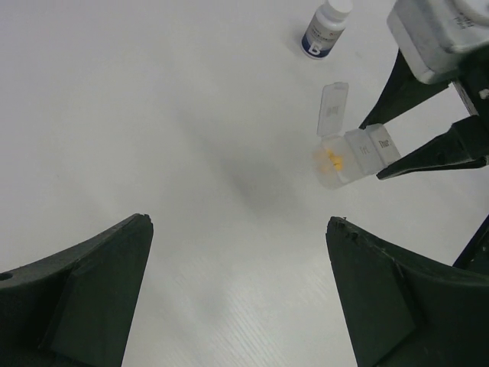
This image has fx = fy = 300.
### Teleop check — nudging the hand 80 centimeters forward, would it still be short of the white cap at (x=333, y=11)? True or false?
False

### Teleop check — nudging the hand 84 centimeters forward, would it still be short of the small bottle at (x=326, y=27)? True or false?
False

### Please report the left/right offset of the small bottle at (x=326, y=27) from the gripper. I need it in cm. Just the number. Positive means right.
12.5

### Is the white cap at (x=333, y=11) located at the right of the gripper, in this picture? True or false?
True

